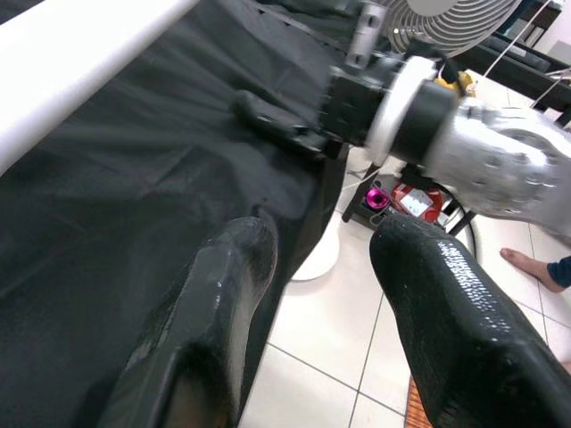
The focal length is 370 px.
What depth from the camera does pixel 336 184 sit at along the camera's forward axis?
27.9 centimetres

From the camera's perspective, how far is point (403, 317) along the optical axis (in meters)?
0.084

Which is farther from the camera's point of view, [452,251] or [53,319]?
[53,319]

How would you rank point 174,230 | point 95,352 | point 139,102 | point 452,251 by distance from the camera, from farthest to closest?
1. point 139,102
2. point 174,230
3. point 95,352
4. point 452,251

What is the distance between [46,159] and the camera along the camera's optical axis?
0.544 ft

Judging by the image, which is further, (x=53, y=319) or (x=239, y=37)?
(x=239, y=37)

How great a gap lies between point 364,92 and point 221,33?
19.9 centimetres

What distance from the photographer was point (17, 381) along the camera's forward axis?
11.1cm

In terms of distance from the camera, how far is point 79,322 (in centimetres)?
12.8

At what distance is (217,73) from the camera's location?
0.280m

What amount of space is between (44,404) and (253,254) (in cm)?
8.6

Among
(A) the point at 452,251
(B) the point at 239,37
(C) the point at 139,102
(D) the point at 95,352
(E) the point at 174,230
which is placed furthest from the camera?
(B) the point at 239,37

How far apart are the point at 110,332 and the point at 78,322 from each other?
0.037 ft

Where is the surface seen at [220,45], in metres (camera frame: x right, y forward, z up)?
(-0.060, 0.314, 0.146)

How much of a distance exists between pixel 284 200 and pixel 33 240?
0.410 ft

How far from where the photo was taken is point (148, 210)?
0.556 feet

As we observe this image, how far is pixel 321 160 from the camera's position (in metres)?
0.250

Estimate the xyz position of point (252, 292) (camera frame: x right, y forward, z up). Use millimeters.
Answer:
(-9, 85, -19)

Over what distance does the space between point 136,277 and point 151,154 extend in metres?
0.077

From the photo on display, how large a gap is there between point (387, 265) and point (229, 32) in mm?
314

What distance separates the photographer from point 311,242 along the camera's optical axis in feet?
0.798

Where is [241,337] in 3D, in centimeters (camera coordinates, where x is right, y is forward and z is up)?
(-0.9, 6.9, -2.4)

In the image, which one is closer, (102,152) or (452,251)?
(452,251)
